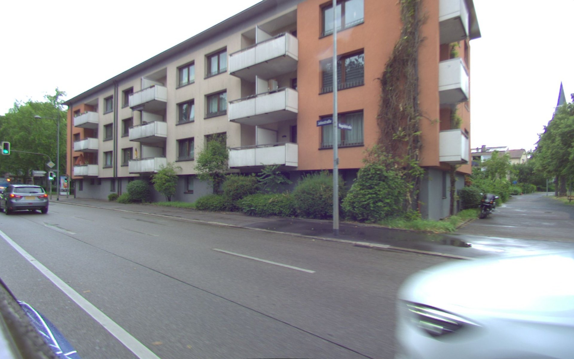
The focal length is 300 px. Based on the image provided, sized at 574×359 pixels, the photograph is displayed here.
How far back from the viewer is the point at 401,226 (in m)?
10.7

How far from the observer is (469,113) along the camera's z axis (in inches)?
783

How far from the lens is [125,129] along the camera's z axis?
29.9m

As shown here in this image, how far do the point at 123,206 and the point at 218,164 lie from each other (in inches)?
410

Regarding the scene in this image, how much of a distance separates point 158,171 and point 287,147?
474 inches

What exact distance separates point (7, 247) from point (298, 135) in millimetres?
11999

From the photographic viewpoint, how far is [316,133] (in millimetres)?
15098

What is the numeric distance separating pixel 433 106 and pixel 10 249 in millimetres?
14040

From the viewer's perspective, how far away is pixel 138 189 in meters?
24.2

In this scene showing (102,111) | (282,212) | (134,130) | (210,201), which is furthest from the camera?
(102,111)

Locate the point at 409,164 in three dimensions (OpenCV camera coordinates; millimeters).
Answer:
(5183, -539, 12176)

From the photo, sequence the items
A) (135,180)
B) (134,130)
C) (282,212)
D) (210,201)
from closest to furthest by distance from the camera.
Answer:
(282,212) < (210,201) < (134,130) < (135,180)

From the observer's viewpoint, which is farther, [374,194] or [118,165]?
[118,165]

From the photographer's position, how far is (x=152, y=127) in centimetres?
2333

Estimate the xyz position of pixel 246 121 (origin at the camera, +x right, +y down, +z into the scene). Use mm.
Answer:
(-2180, -3342, 18050)

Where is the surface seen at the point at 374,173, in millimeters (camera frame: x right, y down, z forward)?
(3392, -189, 11062)

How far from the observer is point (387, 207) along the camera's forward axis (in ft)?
37.2

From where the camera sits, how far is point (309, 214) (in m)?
13.4

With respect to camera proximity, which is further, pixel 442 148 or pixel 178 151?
pixel 178 151

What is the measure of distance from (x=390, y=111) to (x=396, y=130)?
0.82m

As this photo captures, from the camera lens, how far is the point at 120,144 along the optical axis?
29.0 meters

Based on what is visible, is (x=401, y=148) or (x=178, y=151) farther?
(x=178, y=151)

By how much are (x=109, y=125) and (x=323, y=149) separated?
2614cm
